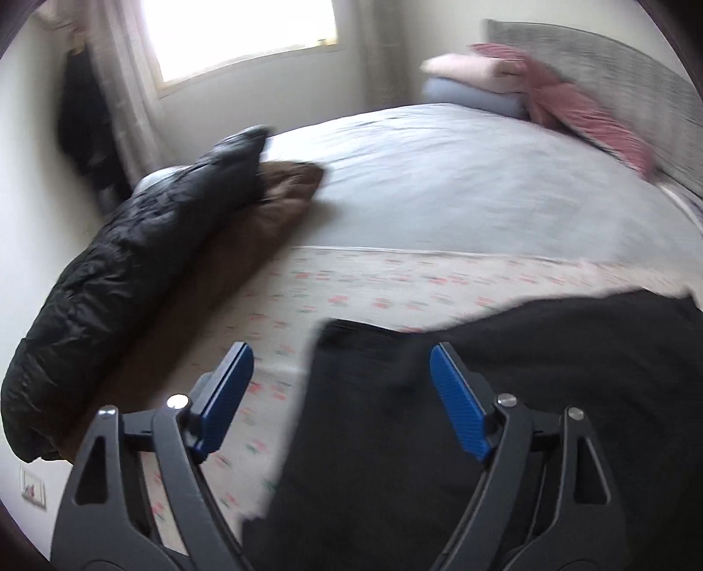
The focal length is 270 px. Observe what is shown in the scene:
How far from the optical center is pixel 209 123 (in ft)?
4.417

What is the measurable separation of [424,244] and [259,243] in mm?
191

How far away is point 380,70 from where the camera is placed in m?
1.579

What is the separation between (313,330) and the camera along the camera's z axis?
0.767 feet

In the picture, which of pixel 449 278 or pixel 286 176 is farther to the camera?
pixel 286 176

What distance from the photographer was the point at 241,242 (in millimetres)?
289

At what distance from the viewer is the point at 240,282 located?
0.288 meters

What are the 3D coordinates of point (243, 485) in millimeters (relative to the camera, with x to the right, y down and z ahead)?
(-69, 138, 141)

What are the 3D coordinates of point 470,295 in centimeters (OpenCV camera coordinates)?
(11.9, 0.9, 23.1)

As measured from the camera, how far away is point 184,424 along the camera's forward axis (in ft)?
0.197

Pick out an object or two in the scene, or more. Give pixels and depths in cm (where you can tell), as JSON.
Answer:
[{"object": "large black garment", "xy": [548, 395], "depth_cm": 12.6}, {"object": "brown garment", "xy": [246, 229], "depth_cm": 30.0}, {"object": "floral sheet", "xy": [343, 281], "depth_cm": 27.3}, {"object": "window", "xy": [237, 34]}, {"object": "black puffer jacket", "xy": [110, 272], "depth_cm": 17.1}]

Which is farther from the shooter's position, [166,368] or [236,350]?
[166,368]

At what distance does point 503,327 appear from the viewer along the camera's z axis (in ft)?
0.574

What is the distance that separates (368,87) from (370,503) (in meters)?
2.308

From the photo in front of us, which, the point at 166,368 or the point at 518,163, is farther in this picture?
the point at 518,163

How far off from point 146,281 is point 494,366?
28.8 cm

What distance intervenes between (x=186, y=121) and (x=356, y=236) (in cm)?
167.2

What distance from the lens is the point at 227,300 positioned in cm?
27.6
